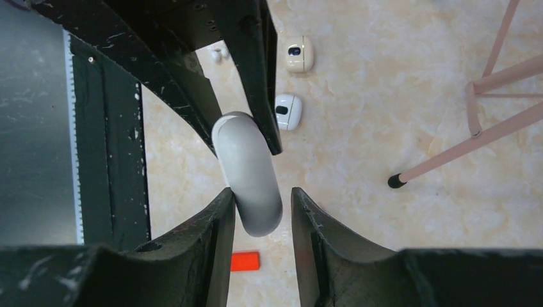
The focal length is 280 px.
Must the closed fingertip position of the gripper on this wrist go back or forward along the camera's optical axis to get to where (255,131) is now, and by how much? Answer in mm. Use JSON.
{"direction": "back", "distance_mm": 18}

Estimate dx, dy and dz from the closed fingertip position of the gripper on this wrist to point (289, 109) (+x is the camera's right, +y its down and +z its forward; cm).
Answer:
(3.0, -8.9, 26.4)

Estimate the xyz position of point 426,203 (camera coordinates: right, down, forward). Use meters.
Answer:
(0.235, 0.072, 0.417)

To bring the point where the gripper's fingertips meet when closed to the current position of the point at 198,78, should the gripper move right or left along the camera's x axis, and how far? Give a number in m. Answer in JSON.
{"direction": "left", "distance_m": 0.038}

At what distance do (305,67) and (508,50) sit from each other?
0.987 feet

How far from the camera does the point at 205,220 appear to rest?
95 millimetres

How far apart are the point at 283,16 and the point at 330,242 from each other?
435mm

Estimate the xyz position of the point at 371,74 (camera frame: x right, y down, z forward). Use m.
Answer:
(0.154, -0.124, 0.424)

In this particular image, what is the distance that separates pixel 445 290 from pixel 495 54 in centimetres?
43.0

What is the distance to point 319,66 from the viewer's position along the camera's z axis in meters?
0.43

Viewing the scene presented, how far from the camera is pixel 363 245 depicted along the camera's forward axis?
0.07 m

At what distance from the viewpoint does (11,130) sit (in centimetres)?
47.9

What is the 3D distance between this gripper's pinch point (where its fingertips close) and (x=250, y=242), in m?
0.32

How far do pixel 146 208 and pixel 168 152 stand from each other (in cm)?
10.1

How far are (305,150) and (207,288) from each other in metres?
0.37

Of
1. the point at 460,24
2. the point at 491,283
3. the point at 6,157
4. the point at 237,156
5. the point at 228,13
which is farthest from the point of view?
the point at 6,157

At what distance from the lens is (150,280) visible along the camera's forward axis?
45 mm

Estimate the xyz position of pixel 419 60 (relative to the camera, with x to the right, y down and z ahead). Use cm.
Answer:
(22.5, -14.4, 41.7)

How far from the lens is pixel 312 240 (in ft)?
0.27

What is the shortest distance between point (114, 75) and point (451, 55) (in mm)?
537

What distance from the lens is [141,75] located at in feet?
0.40

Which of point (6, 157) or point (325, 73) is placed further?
point (6, 157)

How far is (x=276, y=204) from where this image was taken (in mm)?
136

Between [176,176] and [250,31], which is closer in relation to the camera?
[250,31]

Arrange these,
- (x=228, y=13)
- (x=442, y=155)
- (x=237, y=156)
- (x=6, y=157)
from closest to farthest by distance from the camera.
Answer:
(x=228, y=13) < (x=237, y=156) < (x=442, y=155) < (x=6, y=157)

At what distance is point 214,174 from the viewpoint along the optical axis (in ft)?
1.47

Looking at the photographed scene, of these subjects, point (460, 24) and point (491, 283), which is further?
point (460, 24)
